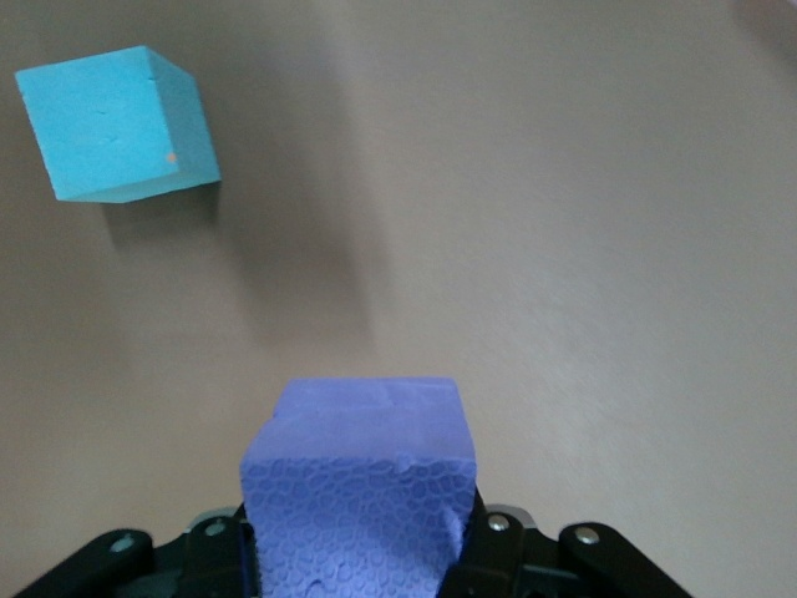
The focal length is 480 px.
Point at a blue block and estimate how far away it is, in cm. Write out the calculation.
Location: (117, 117)
Edge pixels: (39, 144), (200, 107)
Apparent size = √((200 − 39)² + (144 − 107)²) = 165 px
Physical size ≈ 7.9 cm
Depth = focal length × physical size ÷ apparent size = 480 × 7.9 ÷ 165 = 23.0 cm
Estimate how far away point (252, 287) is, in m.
0.29
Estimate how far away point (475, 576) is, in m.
0.09
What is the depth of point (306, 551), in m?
0.12
